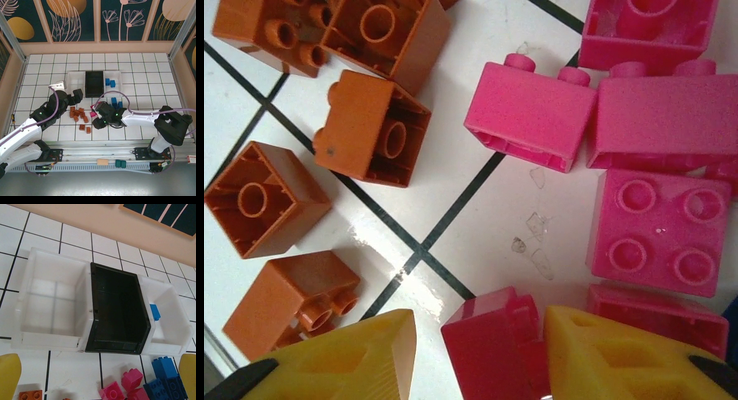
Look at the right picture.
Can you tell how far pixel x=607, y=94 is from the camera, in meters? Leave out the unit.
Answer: 0.083
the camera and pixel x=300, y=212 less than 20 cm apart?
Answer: Yes
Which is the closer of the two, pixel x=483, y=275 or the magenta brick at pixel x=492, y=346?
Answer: magenta brick at pixel x=492, y=346
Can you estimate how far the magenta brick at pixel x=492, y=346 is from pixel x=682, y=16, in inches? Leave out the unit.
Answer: 4.1
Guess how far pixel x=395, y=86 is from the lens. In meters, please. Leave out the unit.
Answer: 0.099
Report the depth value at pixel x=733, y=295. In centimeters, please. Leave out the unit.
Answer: 10.1
